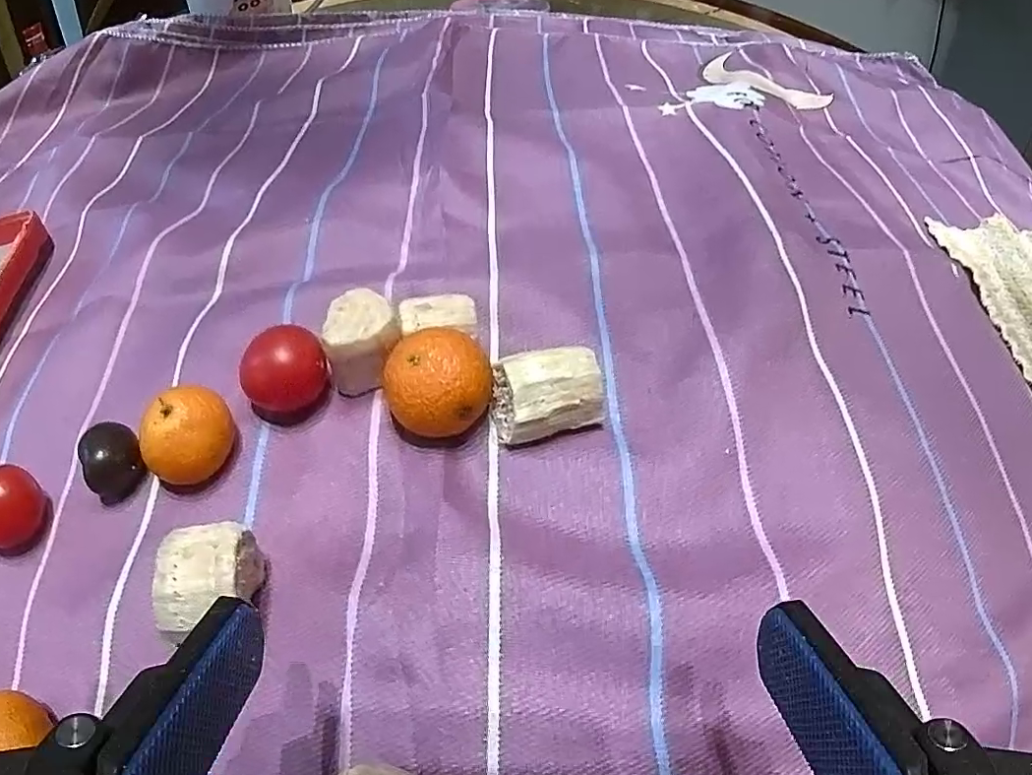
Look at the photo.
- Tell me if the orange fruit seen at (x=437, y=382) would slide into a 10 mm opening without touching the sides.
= no
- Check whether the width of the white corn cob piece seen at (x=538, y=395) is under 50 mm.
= yes
